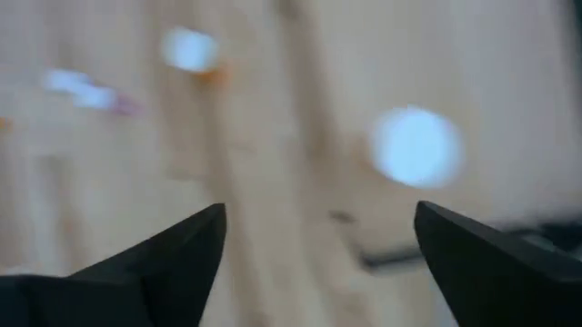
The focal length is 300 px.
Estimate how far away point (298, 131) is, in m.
0.386
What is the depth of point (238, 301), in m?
0.390
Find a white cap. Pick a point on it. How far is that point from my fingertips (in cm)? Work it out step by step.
Where the fingertips would meet: pixel (322, 214), depth ≈ 10.9 cm
White cap: pixel (188, 46), depth ≈ 32.3 cm
Forward = object depth − fingertip depth = 32.3 − 10.9 = 21.4 cm
Right of the fingertips ≈ -12.6 cm
Down from the fingertips ≈ -14.8 cm
Straight-line distance = √(forward² + right² + down²) = √(21.4² + (-12.6)² + (-14.8)²) = 28.9 cm
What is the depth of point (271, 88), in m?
0.386
